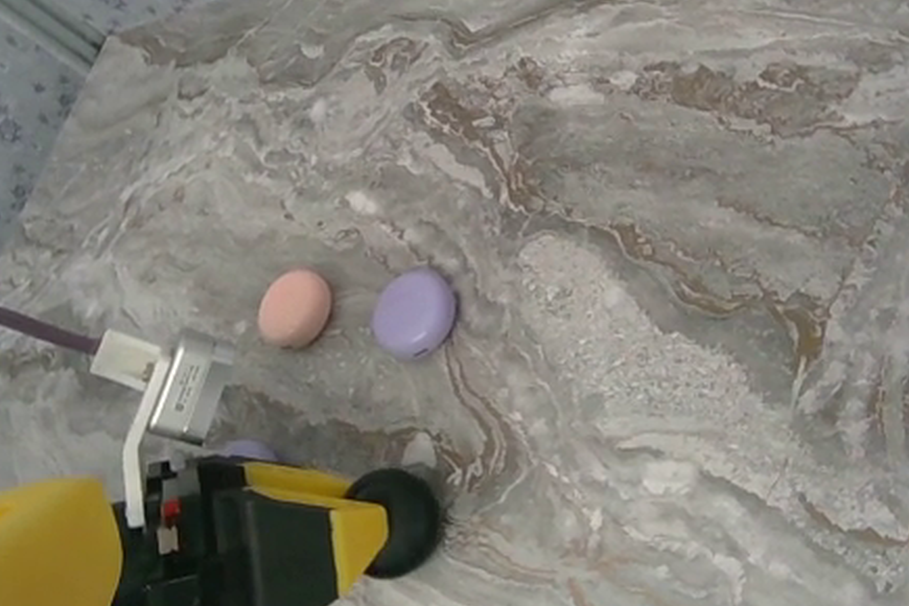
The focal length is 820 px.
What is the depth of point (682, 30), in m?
0.471
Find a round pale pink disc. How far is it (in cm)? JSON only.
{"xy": [297, 304], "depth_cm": 49.0}
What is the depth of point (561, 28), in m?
0.523
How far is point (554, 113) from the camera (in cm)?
48.9
